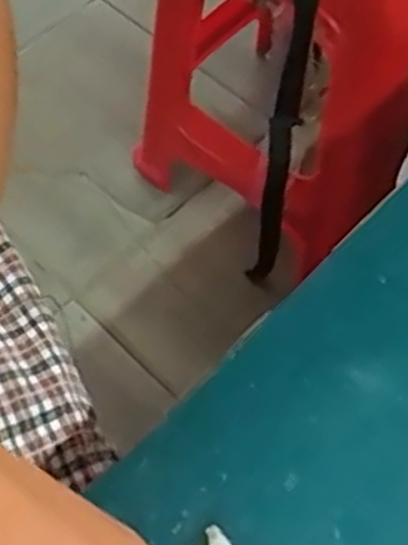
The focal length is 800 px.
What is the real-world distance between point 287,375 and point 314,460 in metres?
0.023

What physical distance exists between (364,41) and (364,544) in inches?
23.79

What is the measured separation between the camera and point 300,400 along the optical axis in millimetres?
224

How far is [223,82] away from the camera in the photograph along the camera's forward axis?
1.195 metres

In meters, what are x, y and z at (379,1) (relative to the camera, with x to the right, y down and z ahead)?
(0.151, -0.233, 0.675)

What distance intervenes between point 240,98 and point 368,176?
0.371 m

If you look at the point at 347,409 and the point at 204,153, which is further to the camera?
the point at 204,153

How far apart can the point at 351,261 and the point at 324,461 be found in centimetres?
6.1

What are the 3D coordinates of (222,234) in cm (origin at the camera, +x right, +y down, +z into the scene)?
(2.4, -5.3, 107.9)

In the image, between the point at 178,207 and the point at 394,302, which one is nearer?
the point at 394,302

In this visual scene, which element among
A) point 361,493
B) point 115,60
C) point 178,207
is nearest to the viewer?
point 361,493

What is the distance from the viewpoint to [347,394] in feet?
0.741

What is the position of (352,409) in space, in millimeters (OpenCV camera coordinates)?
(40, 36, 224)

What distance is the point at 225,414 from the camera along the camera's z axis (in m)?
0.220

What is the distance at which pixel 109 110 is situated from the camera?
1.249m

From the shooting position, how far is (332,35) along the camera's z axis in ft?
2.376

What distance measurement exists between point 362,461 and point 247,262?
841 mm

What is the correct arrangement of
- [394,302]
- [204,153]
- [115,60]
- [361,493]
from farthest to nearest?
[115,60] → [204,153] → [394,302] → [361,493]

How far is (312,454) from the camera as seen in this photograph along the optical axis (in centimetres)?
21.7

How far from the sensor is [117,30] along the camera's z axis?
126.0cm

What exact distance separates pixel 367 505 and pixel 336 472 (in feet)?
0.034

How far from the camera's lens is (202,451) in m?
0.212
